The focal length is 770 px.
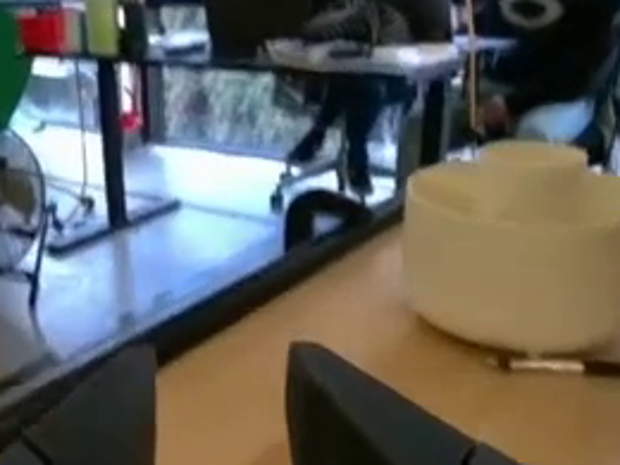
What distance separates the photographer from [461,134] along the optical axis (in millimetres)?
2571

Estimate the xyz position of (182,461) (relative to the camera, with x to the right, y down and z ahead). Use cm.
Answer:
(-6.5, 11.6, 38.3)

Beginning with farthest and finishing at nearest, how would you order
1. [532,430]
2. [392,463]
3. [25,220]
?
[25,220] > [532,430] > [392,463]

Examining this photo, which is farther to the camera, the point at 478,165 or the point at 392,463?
the point at 478,165

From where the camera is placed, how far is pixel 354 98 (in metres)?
3.179

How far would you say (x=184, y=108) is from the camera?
4155 millimetres

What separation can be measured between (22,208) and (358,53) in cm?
125.3

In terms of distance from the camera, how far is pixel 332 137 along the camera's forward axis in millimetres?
3462

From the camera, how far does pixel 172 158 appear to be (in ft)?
13.722

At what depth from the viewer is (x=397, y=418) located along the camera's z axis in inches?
3.31

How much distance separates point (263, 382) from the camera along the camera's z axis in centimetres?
46.3

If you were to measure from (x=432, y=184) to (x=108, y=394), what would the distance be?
45.0 centimetres

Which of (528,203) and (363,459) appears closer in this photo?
(363,459)

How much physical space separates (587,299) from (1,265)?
246.6 cm

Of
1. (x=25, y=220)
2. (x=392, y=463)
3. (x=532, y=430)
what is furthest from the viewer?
(x=25, y=220)

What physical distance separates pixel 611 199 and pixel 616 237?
56 mm

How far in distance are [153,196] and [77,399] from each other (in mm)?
3581

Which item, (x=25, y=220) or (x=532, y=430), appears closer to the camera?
(x=532, y=430)

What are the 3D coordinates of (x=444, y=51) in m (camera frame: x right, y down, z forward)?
(0.367, -0.517, 2.350)

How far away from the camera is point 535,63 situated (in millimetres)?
2562

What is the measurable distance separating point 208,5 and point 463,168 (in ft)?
7.473

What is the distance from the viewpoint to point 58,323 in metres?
2.408

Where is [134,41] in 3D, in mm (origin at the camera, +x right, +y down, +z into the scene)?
(-606, -660, 2619)
